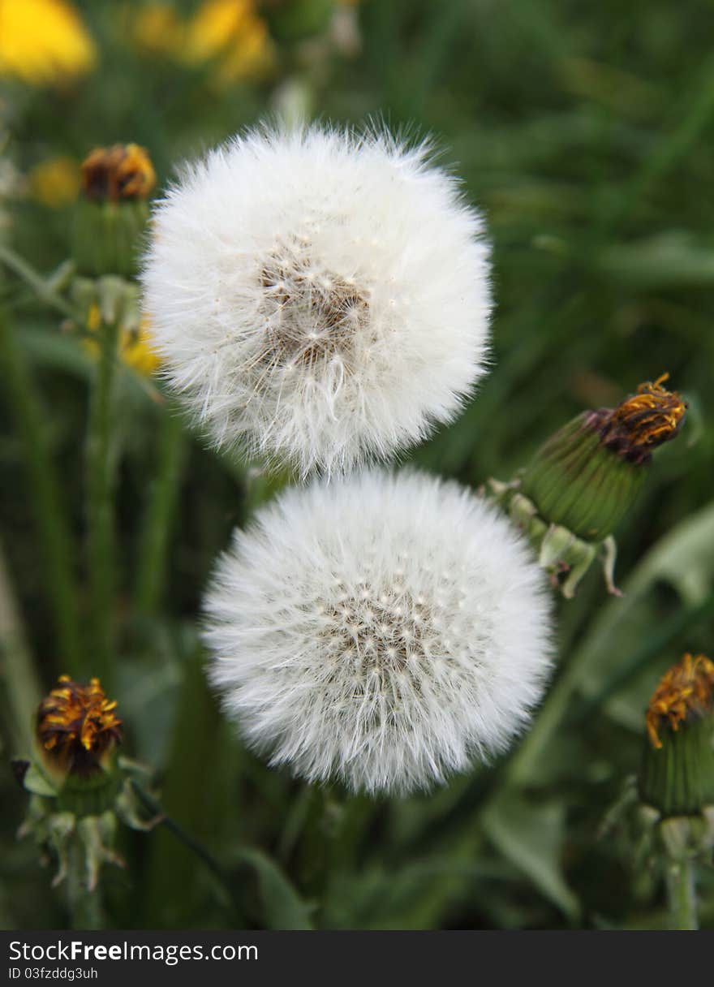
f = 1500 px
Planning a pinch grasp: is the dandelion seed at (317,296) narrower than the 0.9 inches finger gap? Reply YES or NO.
NO
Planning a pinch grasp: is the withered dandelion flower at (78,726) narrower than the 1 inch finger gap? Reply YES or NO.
YES
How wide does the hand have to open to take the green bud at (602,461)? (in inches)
0.5 inches
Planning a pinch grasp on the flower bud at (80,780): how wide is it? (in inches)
0.7 inches
